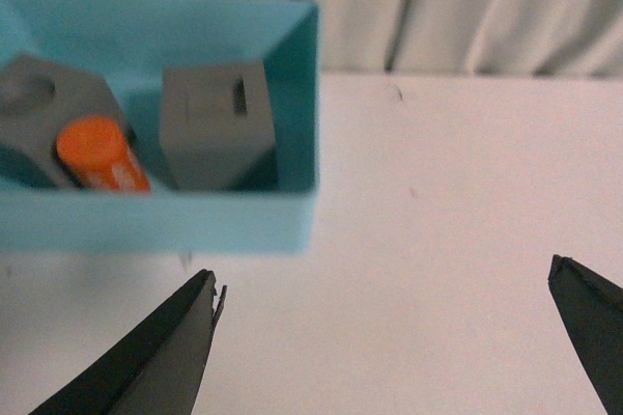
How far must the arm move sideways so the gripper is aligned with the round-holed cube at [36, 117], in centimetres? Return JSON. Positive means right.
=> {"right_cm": -25.1}
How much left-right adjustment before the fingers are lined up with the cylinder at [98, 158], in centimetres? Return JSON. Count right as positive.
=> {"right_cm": -18.8}
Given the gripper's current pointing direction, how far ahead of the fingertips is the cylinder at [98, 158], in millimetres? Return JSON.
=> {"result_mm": 205}
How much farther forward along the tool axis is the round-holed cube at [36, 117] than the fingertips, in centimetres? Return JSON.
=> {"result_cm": 23.9}
